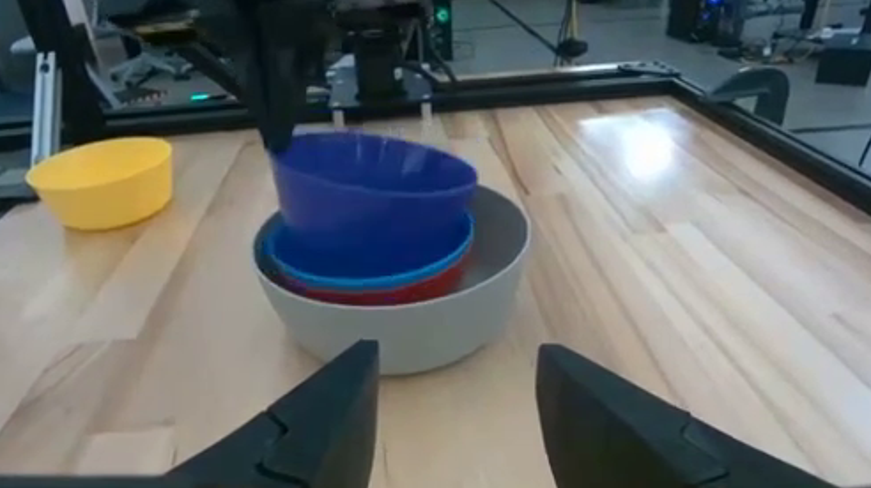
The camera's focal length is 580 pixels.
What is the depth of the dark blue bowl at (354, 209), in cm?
31.0
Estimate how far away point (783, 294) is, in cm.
36.4
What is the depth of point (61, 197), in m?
0.465
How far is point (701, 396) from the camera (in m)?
0.301
